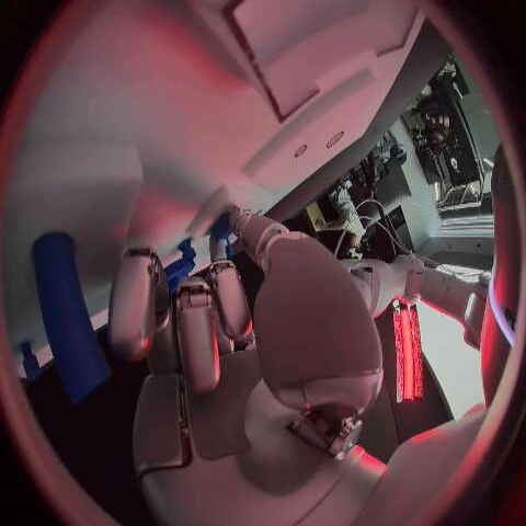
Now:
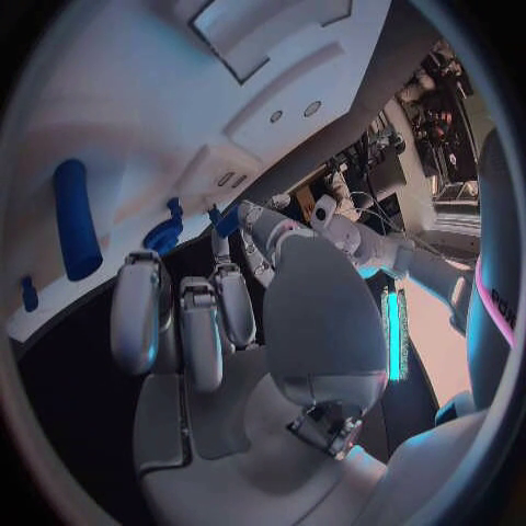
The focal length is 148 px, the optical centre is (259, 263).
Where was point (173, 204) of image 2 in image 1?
[185, 246]
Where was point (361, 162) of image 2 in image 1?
[368, 181]
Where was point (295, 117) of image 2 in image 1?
[317, 150]
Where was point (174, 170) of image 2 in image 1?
[187, 213]
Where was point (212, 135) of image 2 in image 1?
[231, 174]
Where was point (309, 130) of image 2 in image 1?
[326, 159]
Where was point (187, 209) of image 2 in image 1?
[200, 249]
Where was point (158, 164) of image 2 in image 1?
[168, 210]
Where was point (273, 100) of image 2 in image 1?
[301, 134]
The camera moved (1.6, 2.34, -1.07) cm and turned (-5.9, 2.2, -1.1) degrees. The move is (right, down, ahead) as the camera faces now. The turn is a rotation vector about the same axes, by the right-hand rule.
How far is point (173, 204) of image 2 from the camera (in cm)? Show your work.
In image 1: (185, 246)
Lens distortion: too large to triangulate
Depth ≈ 14.5 cm
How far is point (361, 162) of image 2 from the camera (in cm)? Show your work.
In image 1: (368, 181)
Lens distortion: too large to triangulate
Depth ≈ 52.9 cm
